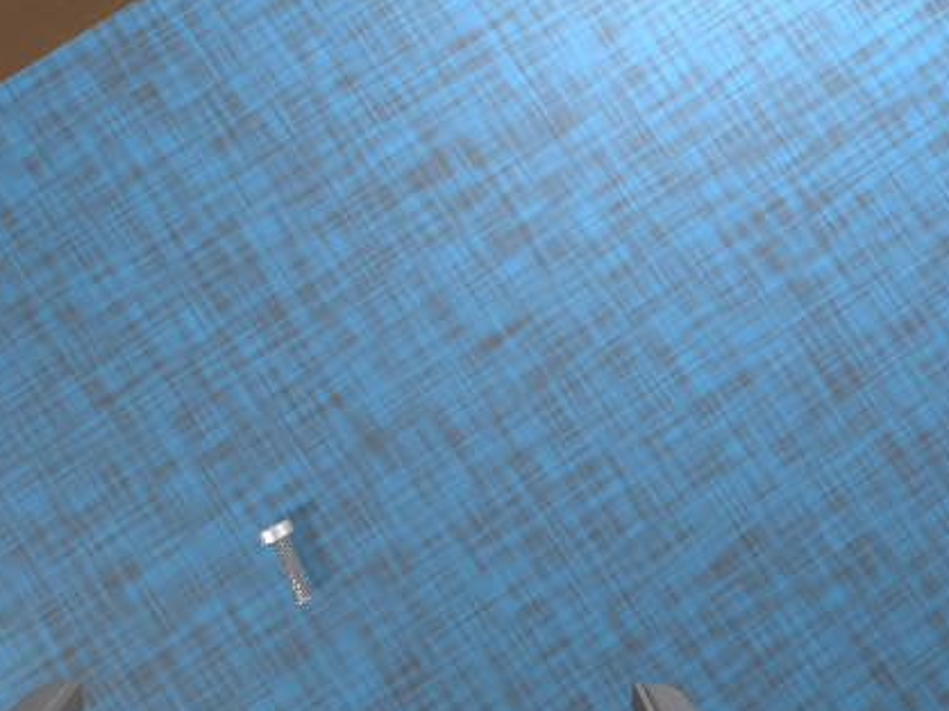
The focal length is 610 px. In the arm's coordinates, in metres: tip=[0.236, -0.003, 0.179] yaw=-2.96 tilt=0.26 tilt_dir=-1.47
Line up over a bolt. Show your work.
Bolt: at (287, 557)
Spot straight below the gripper: (394, 509)
Error right in the image ≈ -0.047 m
Error up in the image ≈ -0.020 m
Image right, in the arm's axes = (cos(yaw), sin(yaw)) = (cos(-2.96), sin(-2.96)) = (-0.984, -0.181)
Image up, in the arm's axes = (-sin(yaw), cos(yaw)) = (0.181, -0.984)
Move = error right × image right + error up × image up = -0.047 × (-0.984, -0.181) + (-0.020) × (0.181, -0.984) = (0.043, 0.028) m
New position = tip + move = (0.236, -0.003) + (0.043, 0.028) = (0.279, 0.025) m
Length of the move = √(0.043² + 0.028²) = 0.051 m
Lined up to begin with (within 0.02 m)? 0.051 ≥ 0.02, so no
